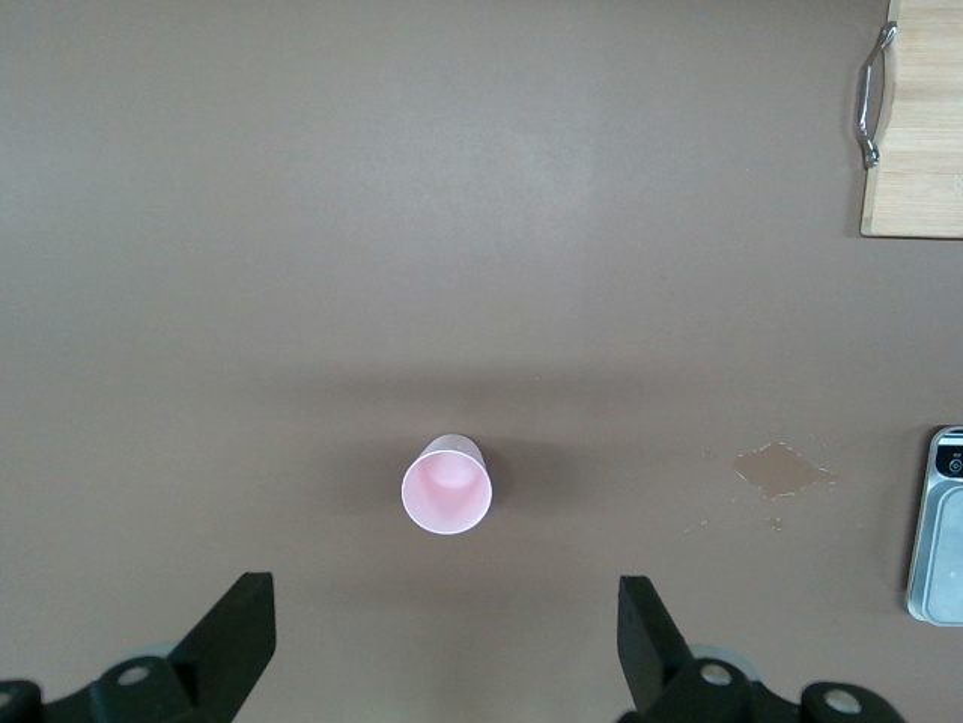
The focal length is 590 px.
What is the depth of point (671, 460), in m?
0.575
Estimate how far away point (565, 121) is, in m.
0.519
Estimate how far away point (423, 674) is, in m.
0.618
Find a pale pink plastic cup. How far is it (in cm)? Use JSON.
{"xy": [446, 488], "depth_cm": 56.9}
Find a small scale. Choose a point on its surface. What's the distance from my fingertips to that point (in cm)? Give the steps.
Where the fingertips would meet: at (449, 588), depth ~ 16.4 cm
Small scale: at (935, 591), depth ~ 56.4 cm
Ahead = object depth - fingertip depth = 56.4 - 16.4 = 40.0 cm
Right of the fingertips ~ 44.8 cm
Down from the fingertips ~ 15.5 cm
Straight-line distance = sqrt(ahead**2 + right**2 + down**2) = sqrt(40.0**2 + 44.8**2 + 15.5**2) = 62.0 cm
